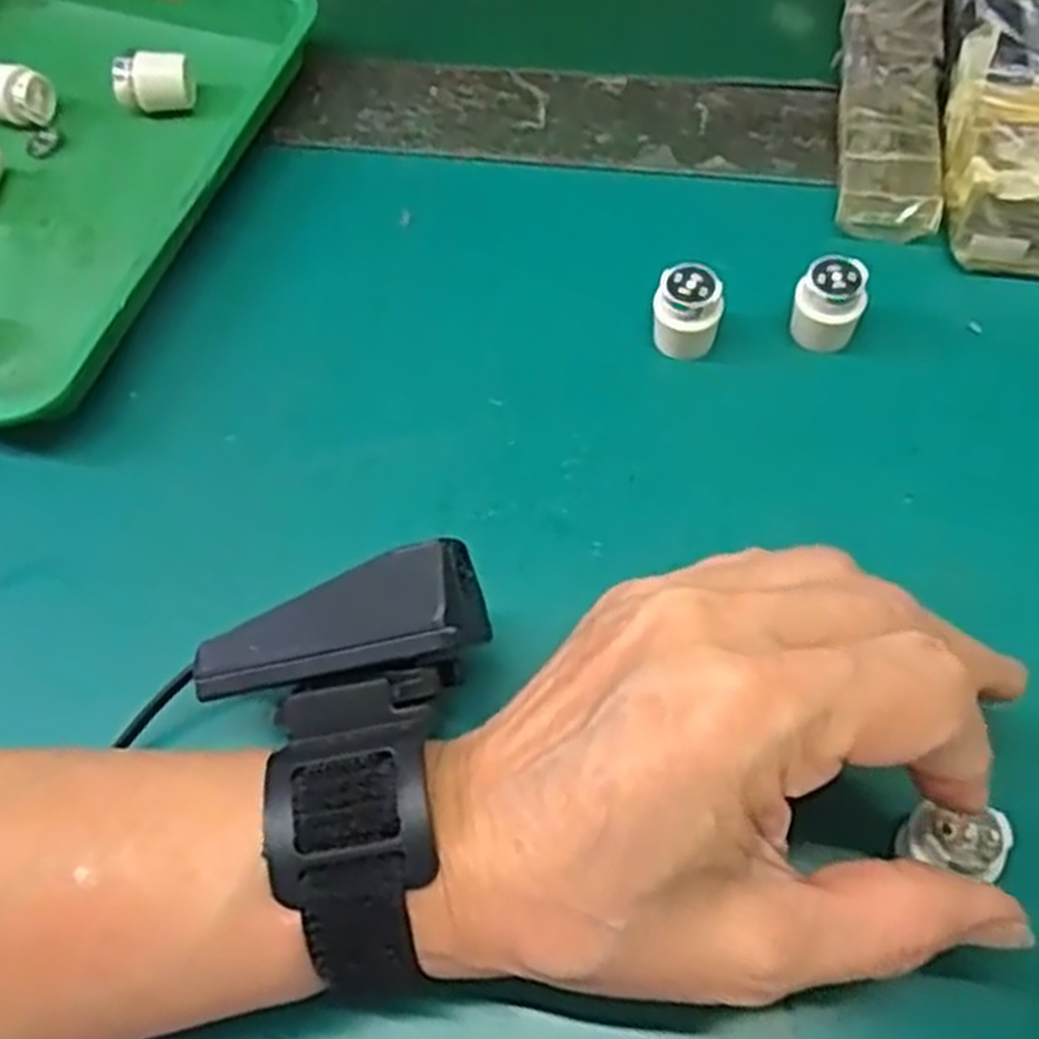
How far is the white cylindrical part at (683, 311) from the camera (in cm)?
33.0
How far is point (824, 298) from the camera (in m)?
0.319
